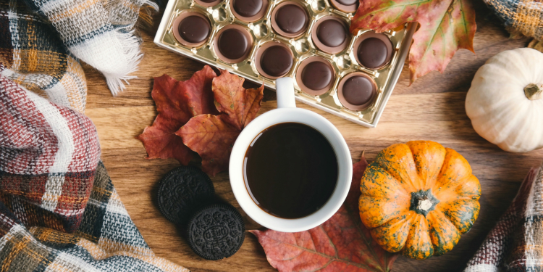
The white ceramic mug has a width of 8 centimetres.
Width-wise, the chocolate sandwich cookie @ (183,193) comes in at 5 centimetres.
From the image, the width of the orange striped pumpkin @ (418,199) is estimated at 9 centimetres.
